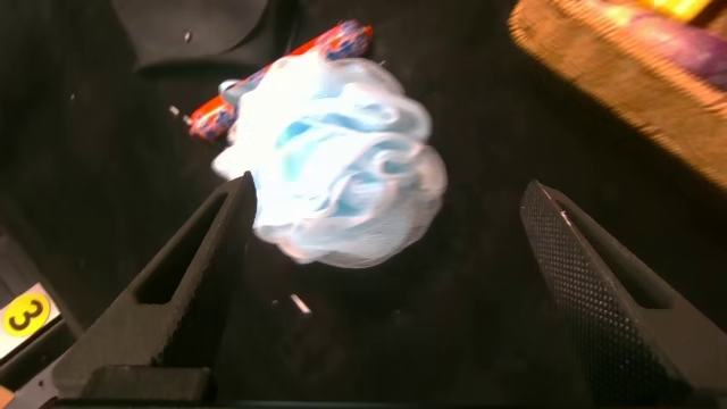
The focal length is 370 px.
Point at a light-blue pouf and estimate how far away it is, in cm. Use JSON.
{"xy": [340, 159], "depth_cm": 19.8}
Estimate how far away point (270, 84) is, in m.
0.215
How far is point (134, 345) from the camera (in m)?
0.068
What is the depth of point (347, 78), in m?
0.219
